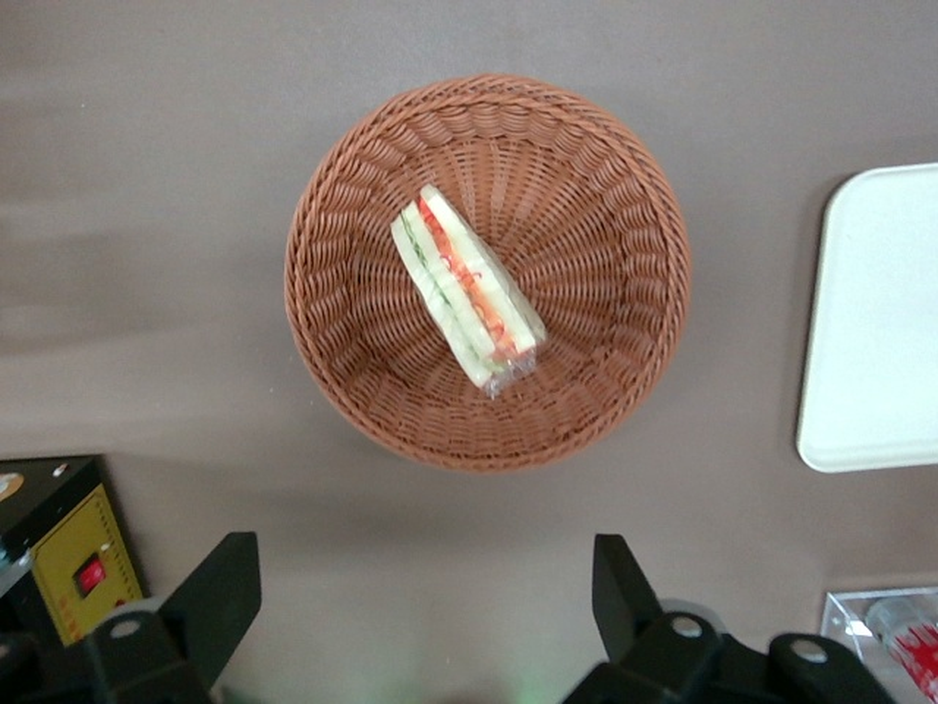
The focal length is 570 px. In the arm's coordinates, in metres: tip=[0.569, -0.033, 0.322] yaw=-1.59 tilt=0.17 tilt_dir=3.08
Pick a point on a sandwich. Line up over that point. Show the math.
Sandwich: at (468, 286)
Going straight down, the gripper lands at: (454, 332)
Offset right in the picture ≈ 0.009 m
Offset up in the picture ≈ 0.026 m
Picture right, in the arm's axes = (cos(yaw), sin(yaw)) = (cos(-1.59), sin(-1.59)) = (-0.019, -1.000)
Picture up, in the arm's axes = (-sin(yaw), cos(yaw)) = (1.000, -0.019)
Move = offset right × picture right + offset up × picture up = 0.009 × (-0.019, -1.000) + 0.026 × (1.000, -0.019) = (0.026, -0.009) m
Target = tip + move = (0.569, -0.033) + (0.026, -0.009) = (0.595, -0.042) m
Distance to move = √(0.026² + (-0.009)²) = 0.028 m
Lined up to begin with (within 0.02 m)? 0.028 ≥ 0.02, so no
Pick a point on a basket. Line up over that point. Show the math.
Basket: at (352, 380)
Going straight down, the gripper lands at: (454, 332)
Offset right in the picture ≈ -0.084 m
Offset up in the picture ≈ -0.061 m
Picture right, in the arm's axes = (cos(yaw), sin(yaw)) = (cos(-1.59), sin(-1.59)) = (-0.019, -1.000)
Picture up, in the arm's axes = (-sin(yaw), cos(yaw)) = (1.000, -0.019)
Move = offset right × picture right + offset up × picture up = -0.084 × (-0.019, -1.000) + (-0.061) × (1.000, -0.019) = (-0.059, 0.085) m
Target = tip + move = (0.569, -0.033) + (-0.059, 0.085) = (0.510, 0.052) m
Distance to move = √((-0.059)² + 0.085²) = 0.103 m
Lined up to begin with (within 0.02 m)? 0.103 ≥ 0.02, so no
